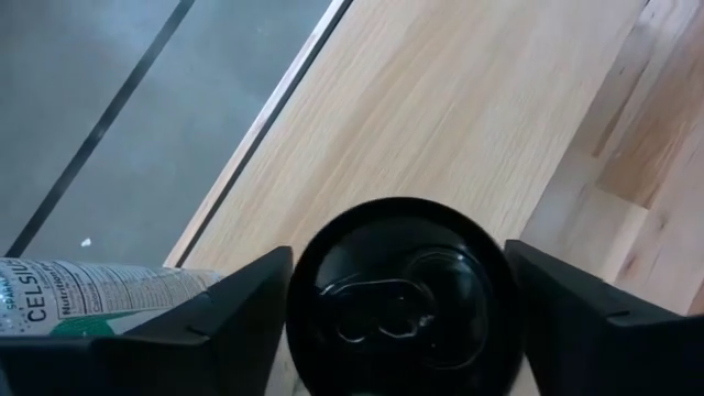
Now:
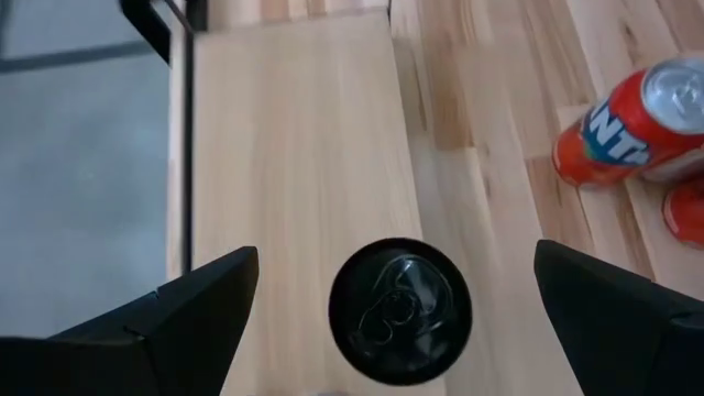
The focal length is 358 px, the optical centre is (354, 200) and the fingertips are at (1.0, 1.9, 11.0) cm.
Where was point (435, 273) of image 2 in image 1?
[485, 294]
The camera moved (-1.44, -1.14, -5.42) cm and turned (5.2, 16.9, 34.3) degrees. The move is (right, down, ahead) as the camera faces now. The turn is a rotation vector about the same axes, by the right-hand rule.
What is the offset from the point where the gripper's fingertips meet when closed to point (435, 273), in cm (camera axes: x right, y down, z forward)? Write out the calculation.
Same point in image 1: (485, 294)
Lens distortion: small, but the parallax is too slight for a reliable depth
Depth by eye ≈ 13.8 cm
Right of the camera = (x − centre x) × depth ÷ focal length = (435 − 354) × 13.8 ÷ 358 = 3.1 cm
Down from the camera = (y − centre y) × depth ÷ focal length = (273 − 200) × 13.8 ÷ 358 = 2.8 cm
Offset = (right, down, depth) − fingertips = (3.1, 2.8, 13.8) − (1.0, 1.9, 11.0) = (2.1, 0.9, 2.8) cm
Would the fingertips close on that exact spot? no
